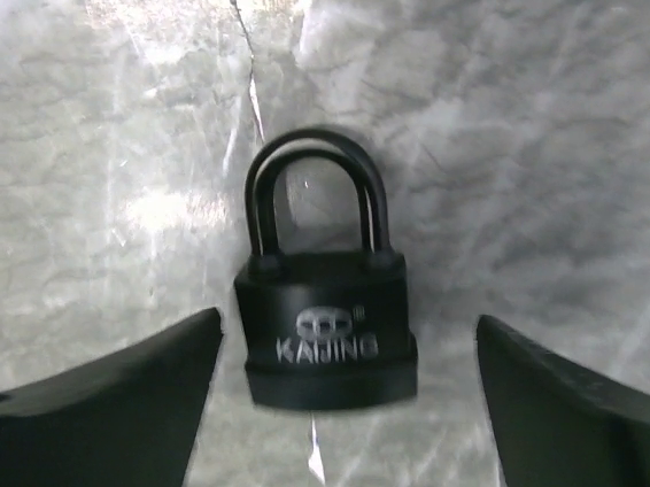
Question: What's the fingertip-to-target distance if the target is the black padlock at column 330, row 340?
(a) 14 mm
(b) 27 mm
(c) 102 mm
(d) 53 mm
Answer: a

